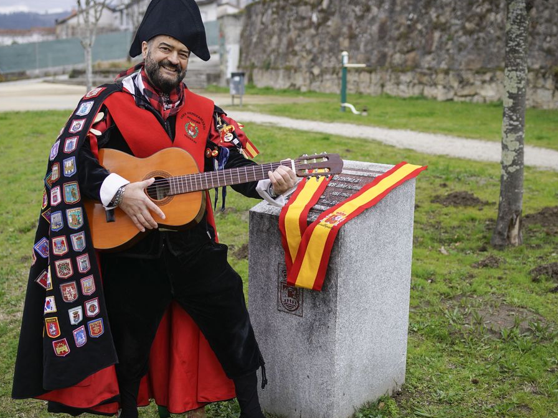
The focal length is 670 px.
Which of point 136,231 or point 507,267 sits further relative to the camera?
point 507,267

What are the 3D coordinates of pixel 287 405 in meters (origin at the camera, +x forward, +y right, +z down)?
(3.78, 0.05, 1.10)

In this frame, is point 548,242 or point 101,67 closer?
point 548,242

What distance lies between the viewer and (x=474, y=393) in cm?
423

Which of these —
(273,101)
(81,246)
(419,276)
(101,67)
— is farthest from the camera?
(101,67)

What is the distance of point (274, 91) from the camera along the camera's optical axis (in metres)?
27.0

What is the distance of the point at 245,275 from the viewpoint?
6240mm

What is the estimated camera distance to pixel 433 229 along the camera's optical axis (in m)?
7.60

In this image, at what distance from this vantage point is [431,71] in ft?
69.2

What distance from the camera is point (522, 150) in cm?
687

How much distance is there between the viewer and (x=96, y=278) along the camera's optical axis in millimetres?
3269

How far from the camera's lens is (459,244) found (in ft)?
23.5

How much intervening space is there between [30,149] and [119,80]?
9749 millimetres

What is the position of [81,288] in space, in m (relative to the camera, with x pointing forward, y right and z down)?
(3.24, -0.95, 0.38)

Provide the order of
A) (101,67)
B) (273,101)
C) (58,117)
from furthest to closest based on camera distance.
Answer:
(101,67)
(273,101)
(58,117)

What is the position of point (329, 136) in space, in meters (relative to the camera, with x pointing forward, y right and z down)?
(12.23, 0.92, -1.31)

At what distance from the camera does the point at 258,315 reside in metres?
3.84

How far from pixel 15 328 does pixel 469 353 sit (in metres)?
3.76

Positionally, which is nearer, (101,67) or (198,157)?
(198,157)

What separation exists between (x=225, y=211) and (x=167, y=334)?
4542mm

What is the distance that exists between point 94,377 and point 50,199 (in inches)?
36.3

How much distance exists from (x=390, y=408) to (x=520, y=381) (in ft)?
3.26

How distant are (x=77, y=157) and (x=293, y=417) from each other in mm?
1848
